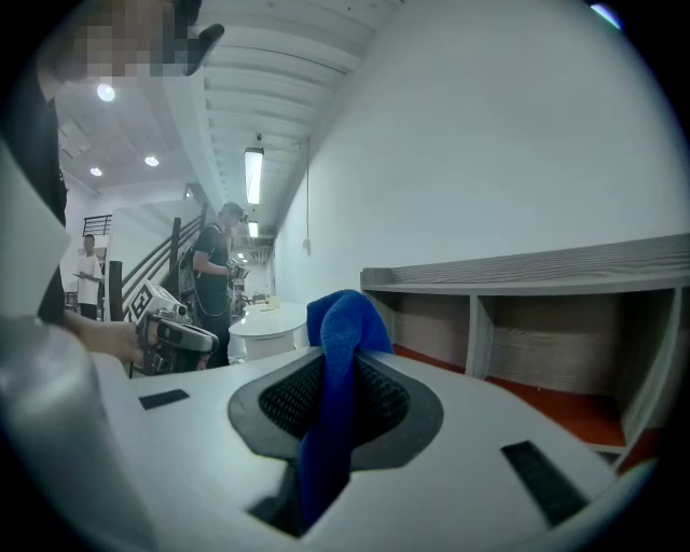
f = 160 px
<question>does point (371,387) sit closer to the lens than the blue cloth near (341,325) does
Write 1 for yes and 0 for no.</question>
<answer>1</answer>
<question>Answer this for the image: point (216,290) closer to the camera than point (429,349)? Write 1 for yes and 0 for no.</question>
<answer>0</answer>
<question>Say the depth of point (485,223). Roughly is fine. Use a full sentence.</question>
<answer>Point (485,223) appears at a camera distance of 28 cm.</answer>
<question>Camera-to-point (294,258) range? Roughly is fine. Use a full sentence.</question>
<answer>From where the picture was taken, point (294,258) is about 193 cm away.</answer>
